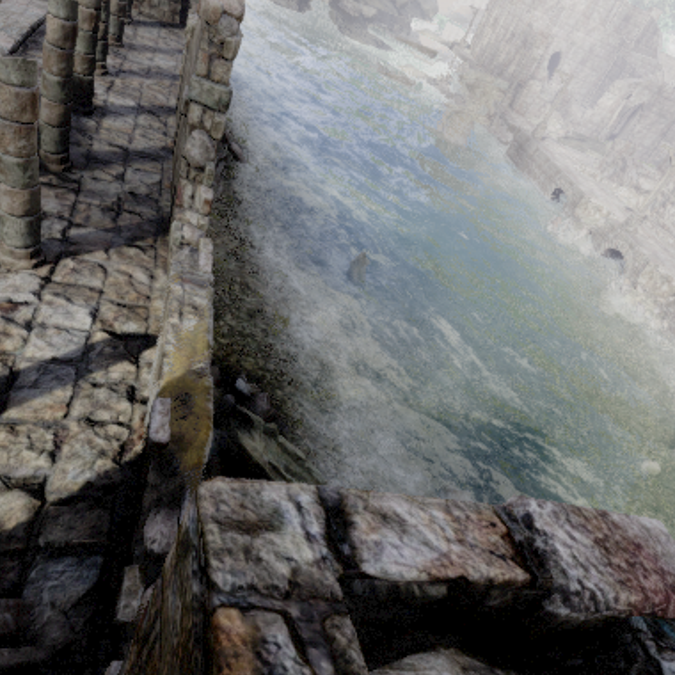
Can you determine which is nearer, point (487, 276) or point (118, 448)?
point (118, 448)

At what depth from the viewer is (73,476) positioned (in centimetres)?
714

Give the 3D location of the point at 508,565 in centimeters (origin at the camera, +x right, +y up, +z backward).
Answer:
(40, -54, -130)

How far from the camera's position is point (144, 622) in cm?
154

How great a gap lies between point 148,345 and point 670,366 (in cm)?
2325

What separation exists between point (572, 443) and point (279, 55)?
116 feet

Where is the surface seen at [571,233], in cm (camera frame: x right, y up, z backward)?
(1390, 610, -3396)

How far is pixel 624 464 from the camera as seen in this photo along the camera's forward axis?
17.9 metres

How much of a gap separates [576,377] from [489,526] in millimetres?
21760

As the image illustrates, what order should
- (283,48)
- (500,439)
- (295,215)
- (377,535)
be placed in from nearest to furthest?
(377,535), (500,439), (295,215), (283,48)

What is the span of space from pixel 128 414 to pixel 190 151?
533 centimetres

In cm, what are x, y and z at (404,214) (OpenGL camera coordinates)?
(329, 600, -2818)

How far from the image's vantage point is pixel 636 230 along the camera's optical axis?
32267 millimetres

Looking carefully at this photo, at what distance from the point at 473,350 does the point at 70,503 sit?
51.5ft

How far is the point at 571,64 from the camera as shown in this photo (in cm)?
6935

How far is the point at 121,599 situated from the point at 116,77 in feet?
56.4

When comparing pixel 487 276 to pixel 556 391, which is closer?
pixel 556 391

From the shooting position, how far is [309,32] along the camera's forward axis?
173 feet

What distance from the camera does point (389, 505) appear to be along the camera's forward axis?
1347mm

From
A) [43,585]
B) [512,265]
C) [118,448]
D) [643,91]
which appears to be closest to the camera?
[43,585]

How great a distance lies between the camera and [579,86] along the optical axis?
7062cm

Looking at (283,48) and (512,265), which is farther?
(283,48)

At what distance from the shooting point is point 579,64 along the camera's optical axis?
227 feet
